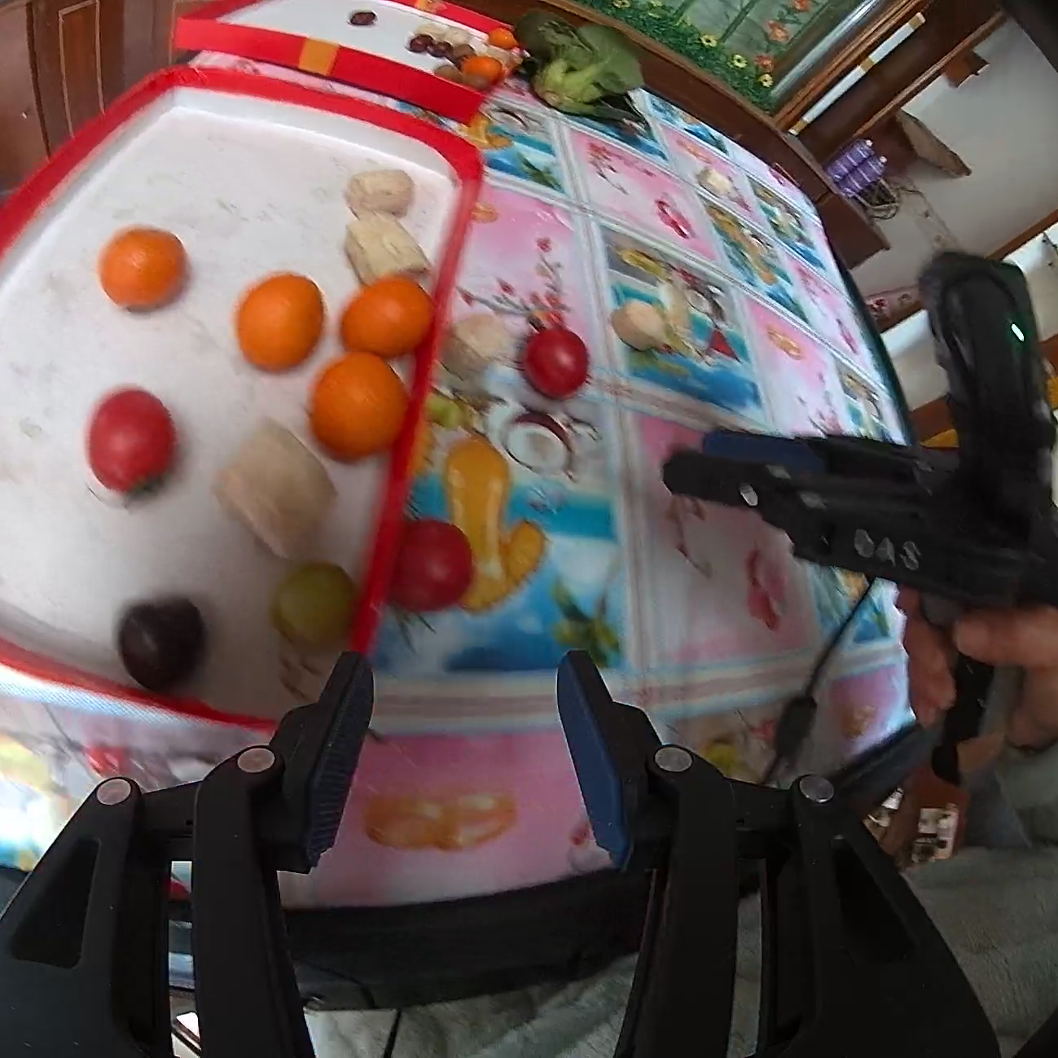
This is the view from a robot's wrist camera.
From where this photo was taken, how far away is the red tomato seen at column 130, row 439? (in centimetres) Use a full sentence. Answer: The red tomato seen at column 130, row 439 lies at roughly 12.2 cm from the camera.
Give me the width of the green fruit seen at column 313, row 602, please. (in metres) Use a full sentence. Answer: The span of the green fruit seen at column 313, row 602 from edge to edge is 0.024 m.
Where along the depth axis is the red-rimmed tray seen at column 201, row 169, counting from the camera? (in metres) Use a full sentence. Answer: Seen from the camera, the red-rimmed tray seen at column 201, row 169 lies at a depth of 0.179 m.
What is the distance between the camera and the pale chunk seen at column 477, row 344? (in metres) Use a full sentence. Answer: The z-distance from the camera to the pale chunk seen at column 477, row 344 is 0.190 m.
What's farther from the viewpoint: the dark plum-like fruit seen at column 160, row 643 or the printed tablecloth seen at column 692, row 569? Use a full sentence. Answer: Of the dark plum-like fruit seen at column 160, row 643 and the printed tablecloth seen at column 692, row 569, the camera is farther from the printed tablecloth.
